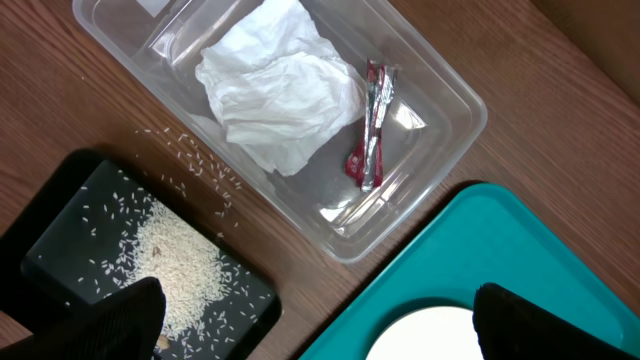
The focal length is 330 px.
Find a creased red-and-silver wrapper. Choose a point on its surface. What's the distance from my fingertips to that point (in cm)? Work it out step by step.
Where the fingertips would meet: at (319, 296), depth ≈ 9.5 cm
Creased red-and-silver wrapper: at (363, 169), depth ≈ 33.5 cm
Forward = object depth − fingertip depth = 33.5 − 9.5 = 24.0 cm
Right of the fingertips ≈ 4.3 cm
Down from the fingertips ≈ -4.6 cm
Total distance = √(forward² + right² + down²) = √(24.0² + 4.3² + (-4.6)²) = 24.8 cm
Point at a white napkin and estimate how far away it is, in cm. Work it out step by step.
Position in the image: (285, 90)
Opposite edges: (229, 31), (323, 143)
Size in pixels = √((323 − 229)² + (143 − 31)²) = 146 px
Actual size ≈ 15.5 cm
Depth = focal length × actual size / size in pixels = 330 × 15.5 / 146 = 35.0 cm
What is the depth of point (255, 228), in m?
0.370
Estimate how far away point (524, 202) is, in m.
0.389
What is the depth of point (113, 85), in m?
0.355
